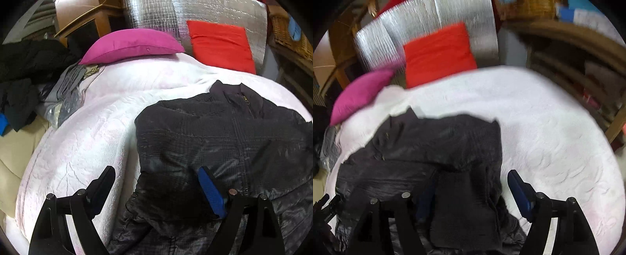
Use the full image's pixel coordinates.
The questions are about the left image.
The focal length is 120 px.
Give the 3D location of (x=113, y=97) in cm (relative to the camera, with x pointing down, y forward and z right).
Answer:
(-13.5, 40.1, -15.4)

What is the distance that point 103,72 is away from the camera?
404mm

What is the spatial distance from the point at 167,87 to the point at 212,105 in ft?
0.625

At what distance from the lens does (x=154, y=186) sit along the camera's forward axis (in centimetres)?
12.1

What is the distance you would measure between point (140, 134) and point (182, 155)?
0.068m

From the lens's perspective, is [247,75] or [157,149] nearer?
[157,149]

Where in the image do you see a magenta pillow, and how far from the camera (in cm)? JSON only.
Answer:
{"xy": [133, 45], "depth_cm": 31.8}

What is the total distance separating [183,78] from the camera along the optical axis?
364mm

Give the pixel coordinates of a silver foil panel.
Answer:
(195, 13)

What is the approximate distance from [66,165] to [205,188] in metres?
0.279

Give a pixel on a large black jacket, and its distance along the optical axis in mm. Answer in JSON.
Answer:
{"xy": [224, 137], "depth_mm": 155}

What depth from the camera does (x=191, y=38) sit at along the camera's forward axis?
0.525 m

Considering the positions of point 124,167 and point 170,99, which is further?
point 170,99

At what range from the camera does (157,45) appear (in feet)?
1.008

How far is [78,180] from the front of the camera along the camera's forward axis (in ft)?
0.610

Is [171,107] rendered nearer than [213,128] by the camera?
No

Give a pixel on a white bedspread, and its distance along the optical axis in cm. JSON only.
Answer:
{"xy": [84, 145], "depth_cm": 24.6}

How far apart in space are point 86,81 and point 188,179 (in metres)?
0.504

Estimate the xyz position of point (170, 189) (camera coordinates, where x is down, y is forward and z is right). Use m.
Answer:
(0.058, 0.116, 0.015)

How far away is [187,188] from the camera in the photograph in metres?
0.114

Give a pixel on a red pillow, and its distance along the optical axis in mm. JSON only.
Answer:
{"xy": [221, 45], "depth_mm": 454}

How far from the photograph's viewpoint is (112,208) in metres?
0.134
